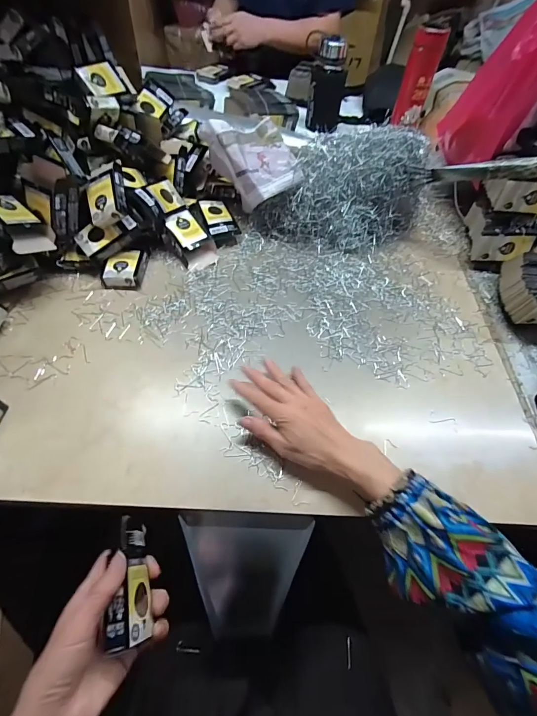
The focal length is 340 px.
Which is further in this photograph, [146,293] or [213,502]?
[146,293]

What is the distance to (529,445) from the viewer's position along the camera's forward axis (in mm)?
435

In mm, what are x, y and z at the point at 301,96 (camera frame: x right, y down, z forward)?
(91, -711, 934)

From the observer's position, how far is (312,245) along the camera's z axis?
2.007 feet

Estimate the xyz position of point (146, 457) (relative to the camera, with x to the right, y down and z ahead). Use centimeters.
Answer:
(-14.1, 11.5, 39.6)

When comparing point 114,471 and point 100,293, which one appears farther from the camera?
point 100,293

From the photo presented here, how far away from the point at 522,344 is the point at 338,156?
0.41 m

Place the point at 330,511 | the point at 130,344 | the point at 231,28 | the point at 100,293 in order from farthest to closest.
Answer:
the point at 231,28
the point at 100,293
the point at 130,344
the point at 330,511

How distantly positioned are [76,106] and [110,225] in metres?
0.23

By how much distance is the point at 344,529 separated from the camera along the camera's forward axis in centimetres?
61.7

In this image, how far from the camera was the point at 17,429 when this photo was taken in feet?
1.32

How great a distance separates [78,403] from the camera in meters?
0.43

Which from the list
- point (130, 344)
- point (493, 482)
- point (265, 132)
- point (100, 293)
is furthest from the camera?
point (265, 132)

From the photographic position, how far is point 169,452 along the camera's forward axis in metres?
0.40

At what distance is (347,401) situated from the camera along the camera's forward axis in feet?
1.49

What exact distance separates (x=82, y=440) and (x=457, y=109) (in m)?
0.83

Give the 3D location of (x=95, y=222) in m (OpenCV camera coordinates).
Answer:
(-0.255, -0.199, 0.505)

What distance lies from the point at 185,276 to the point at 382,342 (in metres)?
0.33

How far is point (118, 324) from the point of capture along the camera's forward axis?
496 millimetres

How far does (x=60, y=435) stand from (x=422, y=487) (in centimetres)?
40.0

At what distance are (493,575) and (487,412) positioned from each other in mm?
240

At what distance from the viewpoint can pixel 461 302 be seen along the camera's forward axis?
56.8 cm

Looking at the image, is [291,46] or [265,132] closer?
[265,132]
